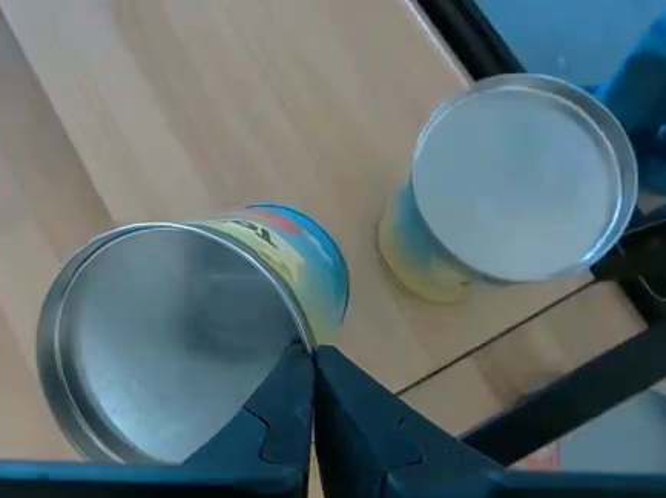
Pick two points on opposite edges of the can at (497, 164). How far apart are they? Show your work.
Real size: about 6.7 cm
Opposite edges: (478, 83), (525, 281)
Apparent size = sqrt((525 - 478)^2 + (281 - 83)^2) = 204 px
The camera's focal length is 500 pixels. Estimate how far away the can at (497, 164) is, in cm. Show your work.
Distance = focal length * real size / apparent size = 500 * 6.7 / 204 = 16.4 cm
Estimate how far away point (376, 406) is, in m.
0.07
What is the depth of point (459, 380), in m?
0.29
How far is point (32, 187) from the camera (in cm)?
33.2
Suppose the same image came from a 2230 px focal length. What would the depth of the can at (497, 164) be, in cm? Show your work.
Distance = focal length * real size / apparent size = 2230 * 6.7 / 204 = 73.2 cm
